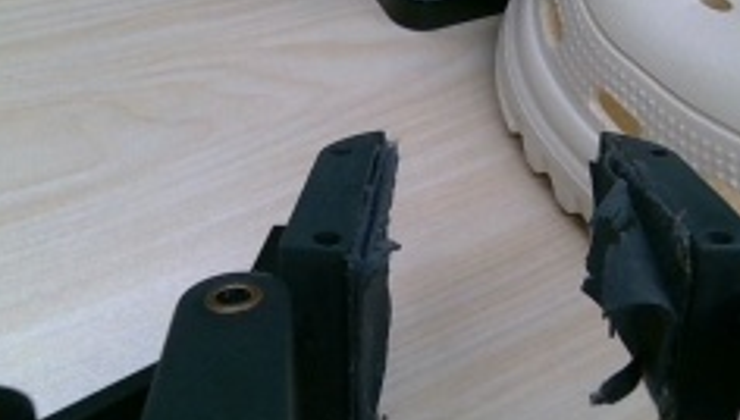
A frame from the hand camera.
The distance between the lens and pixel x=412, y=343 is 6.7 inches.
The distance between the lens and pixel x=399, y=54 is 9.0 inches.
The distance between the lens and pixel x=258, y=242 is 7.2 inches.
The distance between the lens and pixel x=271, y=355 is 2.5 inches.
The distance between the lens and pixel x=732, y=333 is 2.9 inches.
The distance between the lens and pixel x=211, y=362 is 2.5 inches.
